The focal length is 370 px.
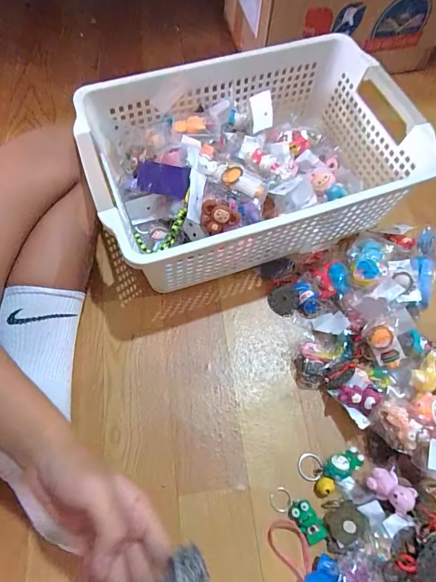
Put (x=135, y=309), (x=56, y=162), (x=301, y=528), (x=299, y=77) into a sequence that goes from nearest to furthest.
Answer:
1. (x=301, y=528)
2. (x=56, y=162)
3. (x=135, y=309)
4. (x=299, y=77)

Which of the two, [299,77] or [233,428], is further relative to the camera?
[299,77]

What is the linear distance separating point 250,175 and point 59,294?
282mm

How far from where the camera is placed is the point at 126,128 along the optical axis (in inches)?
21.68

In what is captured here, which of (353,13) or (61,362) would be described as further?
(353,13)

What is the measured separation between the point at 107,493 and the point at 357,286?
0.38 metres

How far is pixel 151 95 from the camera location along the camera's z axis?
0.52 m

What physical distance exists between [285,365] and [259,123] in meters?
0.35

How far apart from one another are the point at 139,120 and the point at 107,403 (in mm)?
410

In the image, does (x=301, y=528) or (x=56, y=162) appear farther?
(x=56, y=162)

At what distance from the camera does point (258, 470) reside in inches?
16.91

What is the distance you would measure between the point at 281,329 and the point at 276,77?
1.274ft

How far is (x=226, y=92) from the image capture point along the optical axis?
563mm

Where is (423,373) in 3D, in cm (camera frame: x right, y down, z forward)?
(24.3, 9.8, 43.9)

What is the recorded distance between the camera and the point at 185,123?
0.53m

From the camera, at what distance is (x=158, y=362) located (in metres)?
0.48

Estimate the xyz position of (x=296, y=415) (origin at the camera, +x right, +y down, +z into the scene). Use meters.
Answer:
(0.099, 0.158, 0.461)

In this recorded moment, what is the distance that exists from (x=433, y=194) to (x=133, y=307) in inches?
20.36

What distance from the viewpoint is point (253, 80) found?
22.26 inches

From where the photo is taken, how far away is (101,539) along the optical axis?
0.21 metres

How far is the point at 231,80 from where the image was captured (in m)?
0.55

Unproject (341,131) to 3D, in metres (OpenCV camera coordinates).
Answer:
(0.206, -0.267, 0.632)

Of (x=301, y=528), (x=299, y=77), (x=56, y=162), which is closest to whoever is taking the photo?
(x=301, y=528)
